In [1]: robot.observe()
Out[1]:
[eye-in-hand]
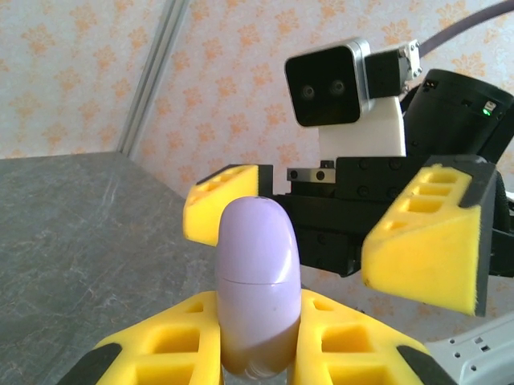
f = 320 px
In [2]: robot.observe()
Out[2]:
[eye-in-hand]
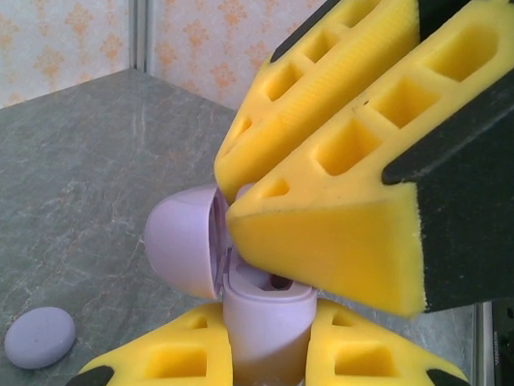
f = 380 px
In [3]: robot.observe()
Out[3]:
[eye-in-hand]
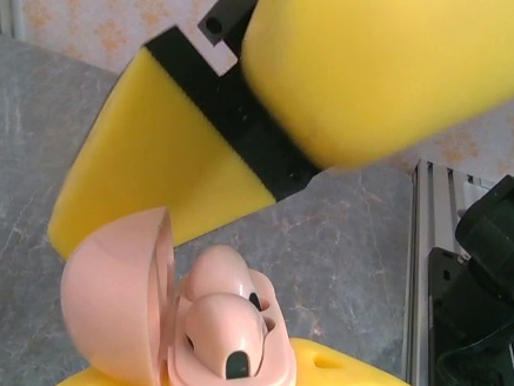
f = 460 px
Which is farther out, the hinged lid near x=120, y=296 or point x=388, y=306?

Point x=388, y=306.

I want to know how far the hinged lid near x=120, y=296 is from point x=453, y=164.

Roughly 71.0 cm.

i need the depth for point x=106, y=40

Roughly 75.4 cm.

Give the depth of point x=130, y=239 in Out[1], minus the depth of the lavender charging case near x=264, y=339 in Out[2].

48.5 cm.

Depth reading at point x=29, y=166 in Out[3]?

Roughly 48.6 cm.

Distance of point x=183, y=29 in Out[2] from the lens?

Roughly 75.0 cm.

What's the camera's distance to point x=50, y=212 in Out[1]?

Roughly 52.2 cm.

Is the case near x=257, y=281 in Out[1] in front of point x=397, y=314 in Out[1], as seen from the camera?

Yes.

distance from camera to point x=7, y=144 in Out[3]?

Roughly 50.9 cm.

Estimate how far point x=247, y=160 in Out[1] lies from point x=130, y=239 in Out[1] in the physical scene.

Roughly 33.0 cm.

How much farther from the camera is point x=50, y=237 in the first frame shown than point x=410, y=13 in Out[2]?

39.8 cm.

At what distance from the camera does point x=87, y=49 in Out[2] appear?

Roughly 70.3 cm.

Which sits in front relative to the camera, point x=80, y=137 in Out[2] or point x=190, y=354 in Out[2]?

Point x=190, y=354 in Out[2].

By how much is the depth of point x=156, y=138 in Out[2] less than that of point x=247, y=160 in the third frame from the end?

17.0 cm.

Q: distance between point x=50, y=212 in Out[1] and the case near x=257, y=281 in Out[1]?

Roughly 56.7 cm.

